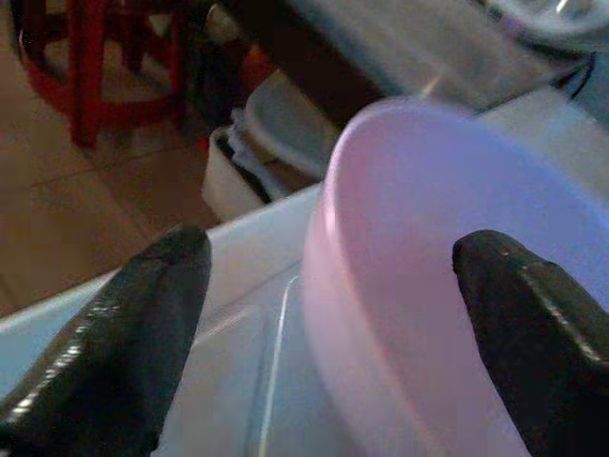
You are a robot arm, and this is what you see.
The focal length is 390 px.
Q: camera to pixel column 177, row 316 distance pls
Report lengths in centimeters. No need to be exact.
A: ~8 cm
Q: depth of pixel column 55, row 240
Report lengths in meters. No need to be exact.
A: ~0.82 m
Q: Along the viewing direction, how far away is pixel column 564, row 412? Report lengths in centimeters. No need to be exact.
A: ~6 cm
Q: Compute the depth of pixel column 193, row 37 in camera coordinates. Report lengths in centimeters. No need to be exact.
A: ~92 cm
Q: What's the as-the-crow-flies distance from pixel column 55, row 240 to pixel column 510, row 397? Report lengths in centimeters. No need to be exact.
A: ~94 cm
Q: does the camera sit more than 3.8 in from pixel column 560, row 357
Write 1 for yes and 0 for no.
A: 0
